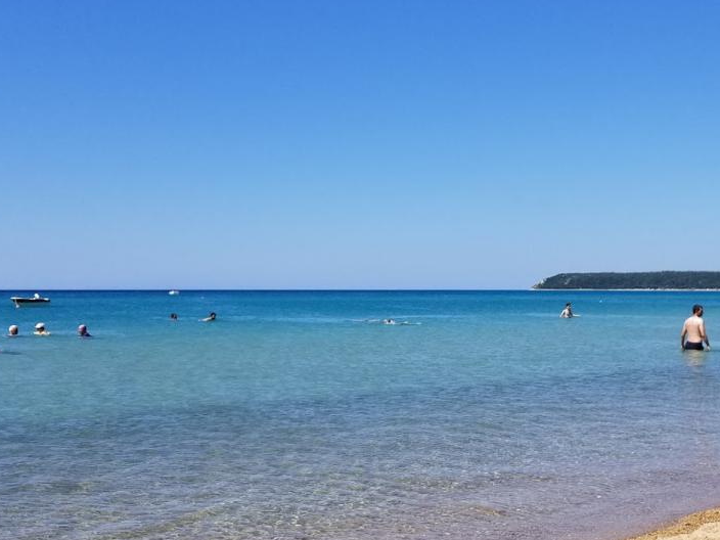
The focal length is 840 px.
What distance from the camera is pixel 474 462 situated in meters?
11.5

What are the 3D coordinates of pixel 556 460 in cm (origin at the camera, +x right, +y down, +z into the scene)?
(276, 268, 1151)

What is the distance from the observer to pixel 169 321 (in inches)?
2844

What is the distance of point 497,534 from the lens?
8211mm

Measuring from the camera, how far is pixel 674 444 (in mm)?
12418

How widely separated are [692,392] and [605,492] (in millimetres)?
10130

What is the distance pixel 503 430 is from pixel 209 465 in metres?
5.05

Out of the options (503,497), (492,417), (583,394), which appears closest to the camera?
(503,497)

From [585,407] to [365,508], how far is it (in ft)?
28.2

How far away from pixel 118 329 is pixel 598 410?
45855 mm

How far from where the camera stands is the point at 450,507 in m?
9.22

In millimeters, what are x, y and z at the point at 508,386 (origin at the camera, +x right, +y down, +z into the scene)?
(3728, 2917, 20750)

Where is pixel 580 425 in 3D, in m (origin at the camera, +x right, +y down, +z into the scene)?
(3.86, 2.74, 14.36)

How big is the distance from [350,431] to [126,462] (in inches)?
149

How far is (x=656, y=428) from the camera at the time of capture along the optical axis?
13877 mm

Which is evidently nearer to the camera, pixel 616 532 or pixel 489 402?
pixel 616 532

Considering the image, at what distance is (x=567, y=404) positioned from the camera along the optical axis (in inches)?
674

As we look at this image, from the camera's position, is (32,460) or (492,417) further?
(492,417)

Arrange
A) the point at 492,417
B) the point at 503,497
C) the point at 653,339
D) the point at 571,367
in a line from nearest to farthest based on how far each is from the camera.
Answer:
the point at 503,497 < the point at 492,417 < the point at 571,367 < the point at 653,339

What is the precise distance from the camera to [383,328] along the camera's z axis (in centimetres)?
5601

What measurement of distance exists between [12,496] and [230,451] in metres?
3.28

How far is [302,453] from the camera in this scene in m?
12.5

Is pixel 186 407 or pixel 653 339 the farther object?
pixel 653 339
